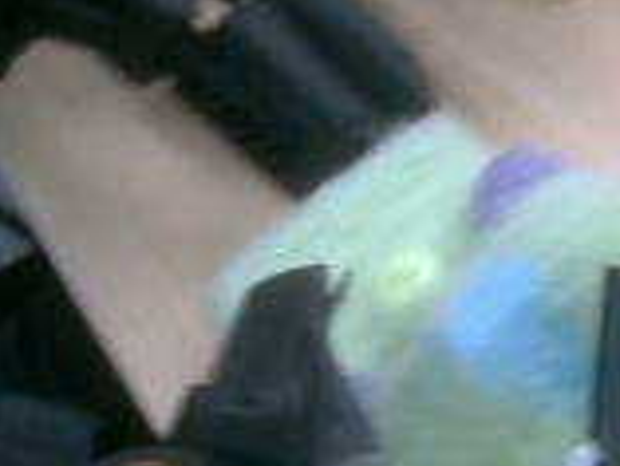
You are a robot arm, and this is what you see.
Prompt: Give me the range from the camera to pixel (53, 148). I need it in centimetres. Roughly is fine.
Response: ~24 cm.

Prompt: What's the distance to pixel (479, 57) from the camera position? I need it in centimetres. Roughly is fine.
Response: ~22 cm.

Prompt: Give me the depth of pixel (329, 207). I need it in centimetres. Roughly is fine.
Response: ~14 cm.

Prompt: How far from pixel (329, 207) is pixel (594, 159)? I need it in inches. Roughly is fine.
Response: ~3 in.

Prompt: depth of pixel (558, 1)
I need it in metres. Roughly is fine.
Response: ~0.22 m.

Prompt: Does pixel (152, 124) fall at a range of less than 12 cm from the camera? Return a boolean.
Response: False

